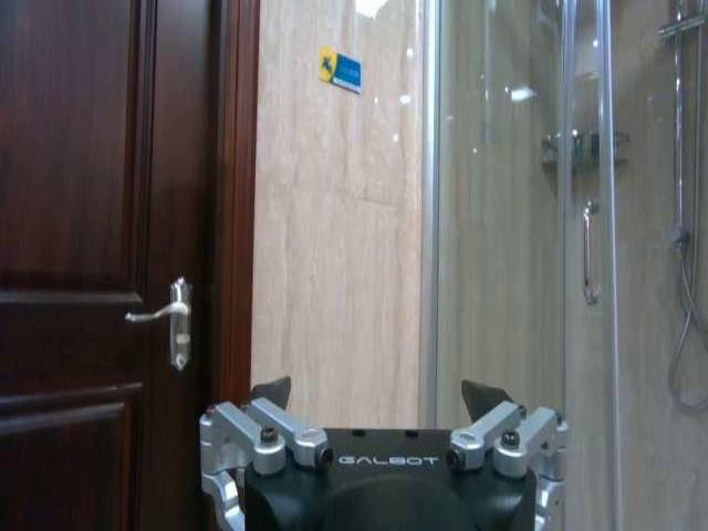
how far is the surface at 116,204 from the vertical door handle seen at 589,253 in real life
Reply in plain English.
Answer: ~924 millimeters
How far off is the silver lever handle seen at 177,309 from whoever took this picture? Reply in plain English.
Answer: 744 millimeters, roughly.
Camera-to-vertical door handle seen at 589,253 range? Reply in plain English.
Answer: Estimated at 691 millimeters.
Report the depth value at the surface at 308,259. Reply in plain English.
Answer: 831 millimeters or so.
